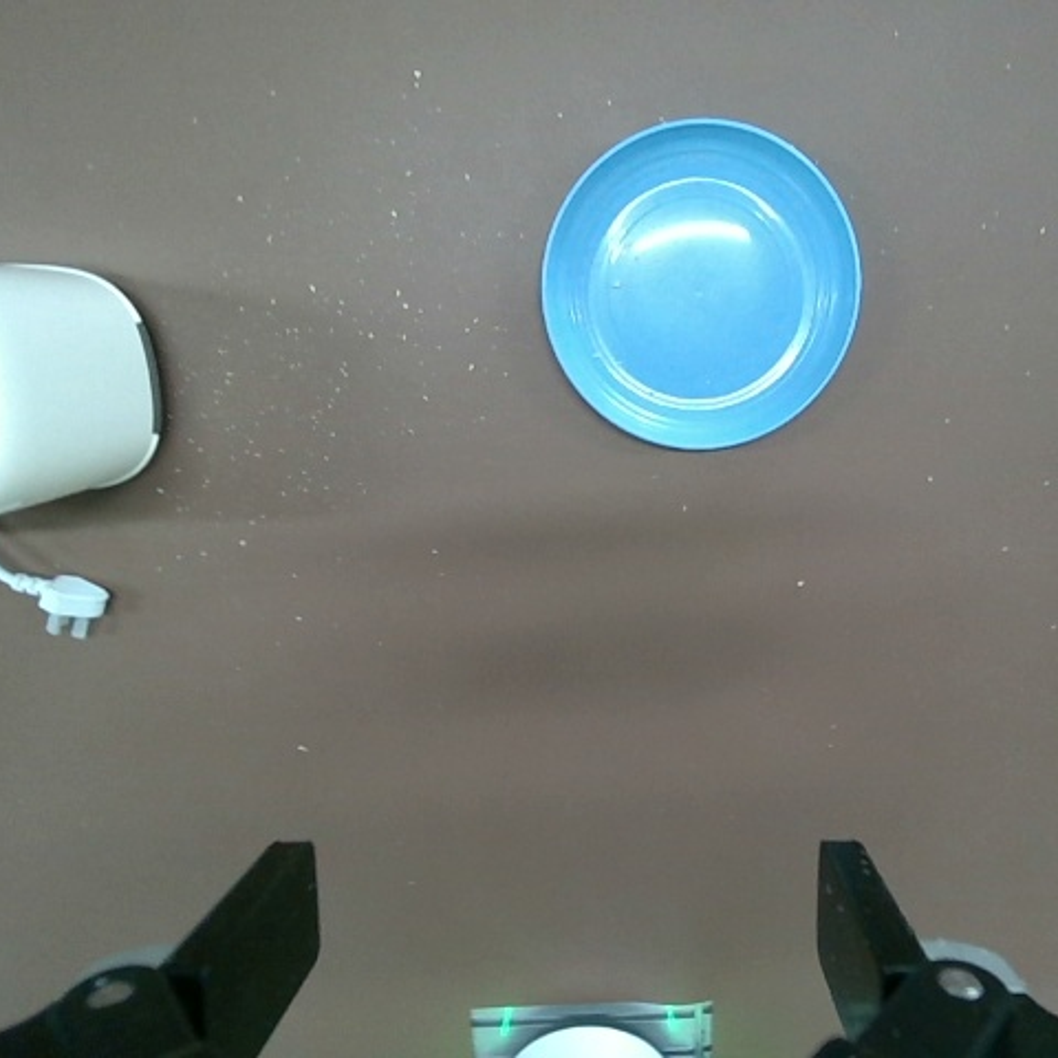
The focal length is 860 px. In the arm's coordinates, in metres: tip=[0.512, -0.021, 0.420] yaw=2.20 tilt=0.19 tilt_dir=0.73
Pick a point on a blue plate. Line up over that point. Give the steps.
Blue plate: at (702, 270)
Where the gripper would land: (596, 457)
Error right in the image ≈ 0.070 m
Error up in the image ≈ 0.121 m
Image right, in the arm's axes = (cos(yaw), sin(yaw)) = (cos(2.20), sin(2.20)) = (-0.589, 0.808)
Image up, in the arm's axes = (-sin(yaw), cos(yaw)) = (-0.808, -0.589)
Move = error right * image right + error up * image up = 0.070 * (-0.589, 0.808) + 0.121 * (-0.808, -0.589) = (-0.139, -0.015) m
New position = tip + move = (0.512, -0.021) + (-0.139, -0.015) = (0.373, -0.036) m
Length of the move = sqrt((-0.139)^2 + (-0.015)^2) = 0.140 m
Lined up before moving (within 0.02 m)? 0.140 >= 0.02, so no
